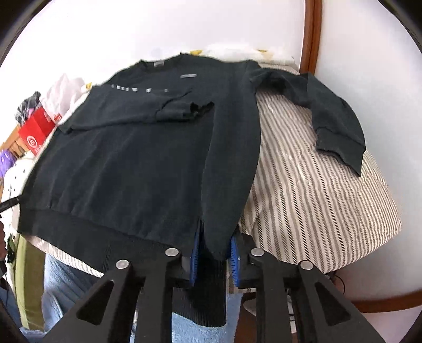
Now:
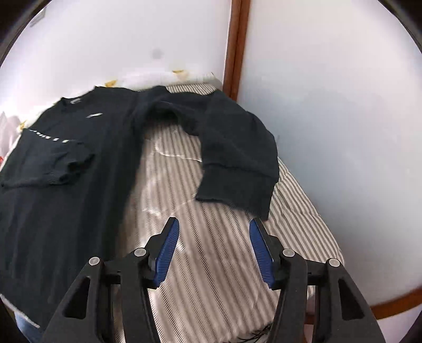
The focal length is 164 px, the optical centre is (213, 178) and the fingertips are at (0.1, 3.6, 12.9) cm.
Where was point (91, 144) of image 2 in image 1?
[199, 95]
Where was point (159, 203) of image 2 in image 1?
[287, 149]
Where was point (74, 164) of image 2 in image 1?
[194, 105]
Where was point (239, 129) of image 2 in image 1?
[336, 106]
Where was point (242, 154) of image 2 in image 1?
[342, 124]
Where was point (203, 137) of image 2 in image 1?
[312, 106]
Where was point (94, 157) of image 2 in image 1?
[212, 104]
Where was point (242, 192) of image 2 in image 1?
[348, 151]
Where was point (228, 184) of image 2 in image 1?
[338, 143]
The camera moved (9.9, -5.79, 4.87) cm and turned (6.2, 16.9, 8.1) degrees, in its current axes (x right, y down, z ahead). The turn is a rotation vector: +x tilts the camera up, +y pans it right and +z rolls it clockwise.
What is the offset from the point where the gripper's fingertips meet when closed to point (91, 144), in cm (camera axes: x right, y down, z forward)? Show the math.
In image 1: (199, 95)
Lens distortion: too large to triangulate
Depth by eye ≈ 22.8 cm
Right of the camera ≈ -22.0 cm
Down from the camera ≈ -5.9 cm
From the fingertips = (right, down, depth) − fingertips = (-22.0, -5.9, 22.8) − (0.1, 3.6, 12.9) = (-22.1, -9.5, 9.9) cm
If I closed now, would that point be between the fingertips? no
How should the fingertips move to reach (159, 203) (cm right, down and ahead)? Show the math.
In image 1: (287, 149)
Lens distortion: too large to triangulate
Depth by eye ≈ 19.2 cm
Right of the camera ≈ -6.6 cm
Down from the camera ≈ 3.1 cm
From the fingertips = (right, down, depth) − fingertips = (-6.6, 3.1, 19.2) − (0.1, 3.6, 12.9) = (-6.7, -0.5, 6.3) cm
If I closed now, would that point be between the fingertips? no
